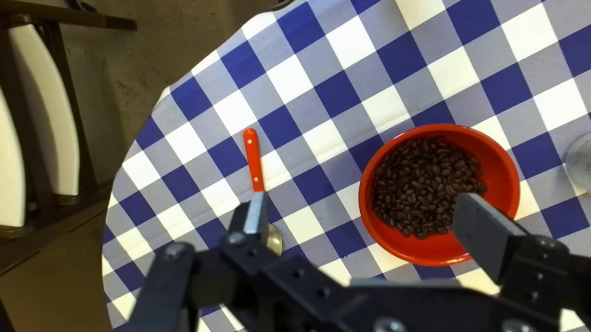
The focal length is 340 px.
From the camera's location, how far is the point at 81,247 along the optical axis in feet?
3.657

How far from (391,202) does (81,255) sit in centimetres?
110.1

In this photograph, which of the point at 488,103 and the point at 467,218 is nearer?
the point at 467,218

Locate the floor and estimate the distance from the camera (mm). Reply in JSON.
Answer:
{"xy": [128, 78], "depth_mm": 1206}

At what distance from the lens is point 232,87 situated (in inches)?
16.47

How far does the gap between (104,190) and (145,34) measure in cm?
53.9

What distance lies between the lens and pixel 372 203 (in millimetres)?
406

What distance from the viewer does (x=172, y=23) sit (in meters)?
1.122

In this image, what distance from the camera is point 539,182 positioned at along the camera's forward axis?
0.396 metres

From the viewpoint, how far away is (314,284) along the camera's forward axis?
0.088 metres

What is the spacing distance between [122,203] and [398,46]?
426mm

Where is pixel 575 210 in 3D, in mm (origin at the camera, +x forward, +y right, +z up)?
(398, 327, -53)

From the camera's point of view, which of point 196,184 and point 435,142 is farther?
point 196,184

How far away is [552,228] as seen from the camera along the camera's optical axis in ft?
1.339

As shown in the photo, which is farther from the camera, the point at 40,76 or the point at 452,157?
the point at 40,76

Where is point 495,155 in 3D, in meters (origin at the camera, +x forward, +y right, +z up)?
(0.351, 0.206, 0.011)

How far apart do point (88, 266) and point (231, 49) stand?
1063 millimetres

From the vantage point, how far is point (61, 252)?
1.038 m
